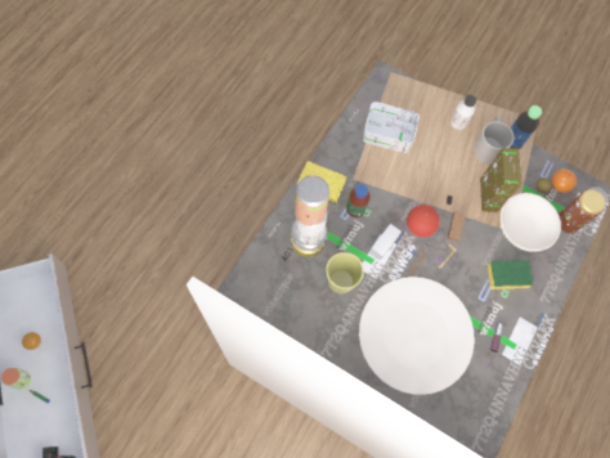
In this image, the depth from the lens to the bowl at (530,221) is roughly 1.5 m.
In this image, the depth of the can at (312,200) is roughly 1.2 m.
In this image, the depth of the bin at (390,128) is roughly 1.6 m.
